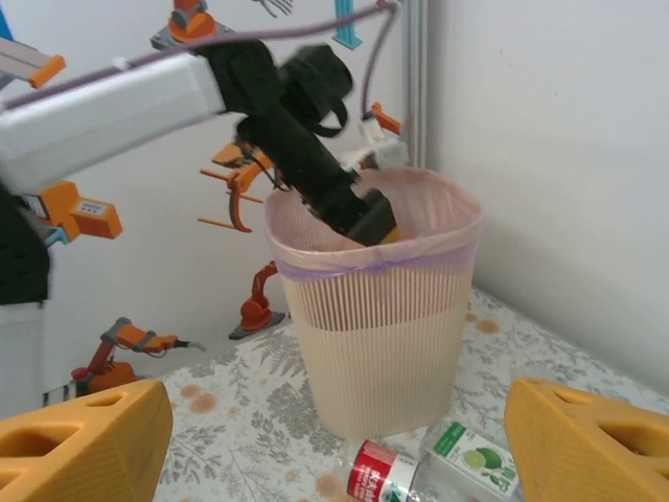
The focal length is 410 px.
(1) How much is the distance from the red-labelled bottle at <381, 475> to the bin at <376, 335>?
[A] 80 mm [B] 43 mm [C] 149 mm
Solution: C
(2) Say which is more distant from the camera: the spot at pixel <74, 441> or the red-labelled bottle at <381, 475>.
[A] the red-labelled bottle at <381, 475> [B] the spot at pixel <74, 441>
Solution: A
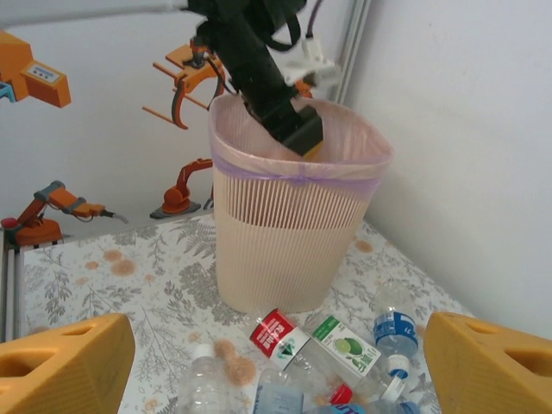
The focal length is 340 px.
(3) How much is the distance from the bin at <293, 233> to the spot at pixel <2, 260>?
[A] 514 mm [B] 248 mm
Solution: A
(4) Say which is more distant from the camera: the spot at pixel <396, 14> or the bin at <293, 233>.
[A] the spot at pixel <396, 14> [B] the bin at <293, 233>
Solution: A
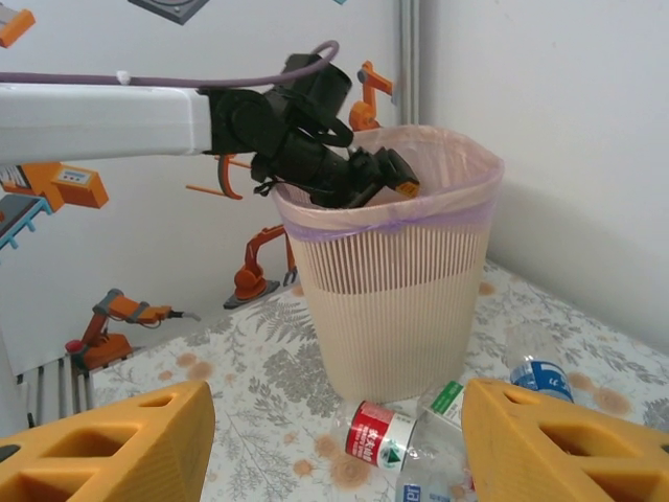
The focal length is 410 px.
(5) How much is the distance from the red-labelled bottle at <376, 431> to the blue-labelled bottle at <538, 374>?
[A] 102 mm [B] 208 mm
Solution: B
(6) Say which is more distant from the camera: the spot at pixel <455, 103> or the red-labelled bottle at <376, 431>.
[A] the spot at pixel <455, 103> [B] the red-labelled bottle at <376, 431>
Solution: A
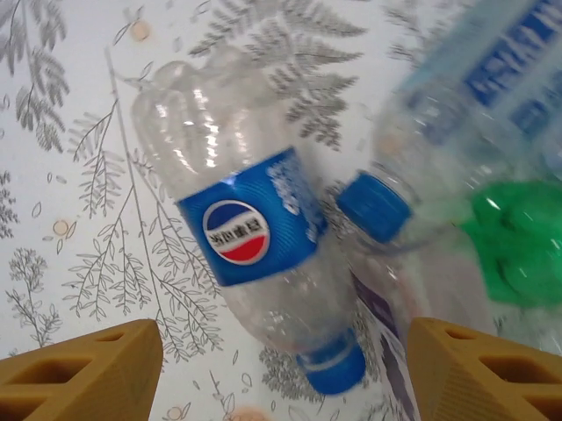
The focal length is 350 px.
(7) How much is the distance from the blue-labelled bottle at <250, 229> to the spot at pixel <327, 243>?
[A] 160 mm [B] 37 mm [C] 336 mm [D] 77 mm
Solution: B
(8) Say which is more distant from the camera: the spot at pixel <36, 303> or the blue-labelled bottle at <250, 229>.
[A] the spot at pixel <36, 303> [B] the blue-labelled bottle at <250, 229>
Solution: A
